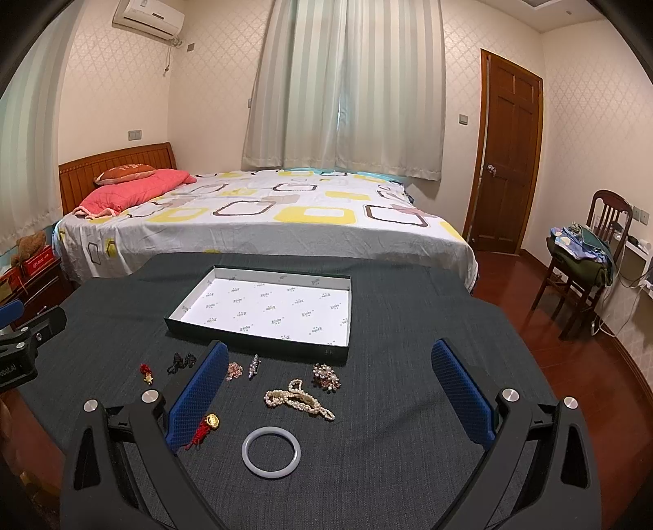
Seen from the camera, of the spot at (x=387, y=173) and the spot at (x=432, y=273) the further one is the spot at (x=387, y=173).
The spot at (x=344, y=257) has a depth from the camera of 710 millimeters.
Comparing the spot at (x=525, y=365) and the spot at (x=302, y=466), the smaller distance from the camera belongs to the spot at (x=302, y=466).
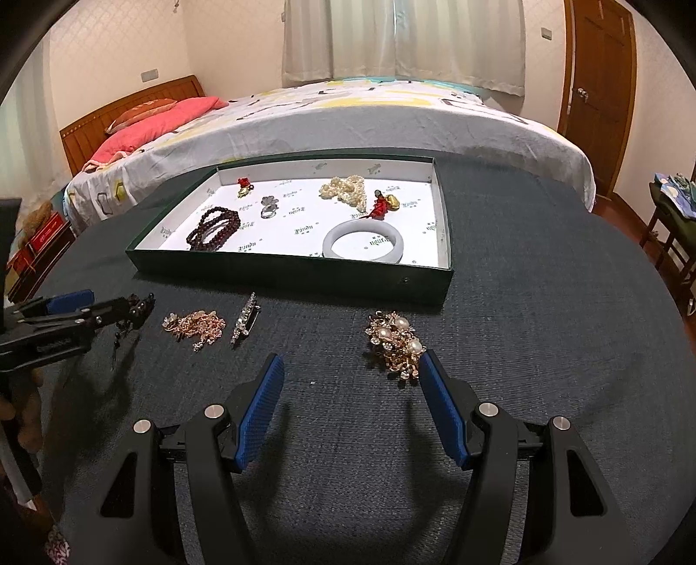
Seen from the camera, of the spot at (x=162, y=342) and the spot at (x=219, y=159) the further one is the spot at (x=219, y=159).
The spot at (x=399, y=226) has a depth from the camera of 247 millimeters.
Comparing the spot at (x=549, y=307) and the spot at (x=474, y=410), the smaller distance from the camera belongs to the spot at (x=474, y=410).
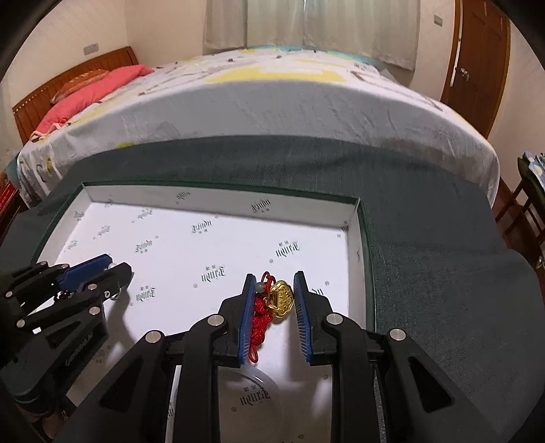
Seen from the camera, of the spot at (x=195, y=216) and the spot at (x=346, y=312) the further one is the spot at (x=195, y=216).
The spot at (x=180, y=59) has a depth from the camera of 1222 millimeters.
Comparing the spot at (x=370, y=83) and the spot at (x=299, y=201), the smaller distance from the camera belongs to the spot at (x=299, y=201).
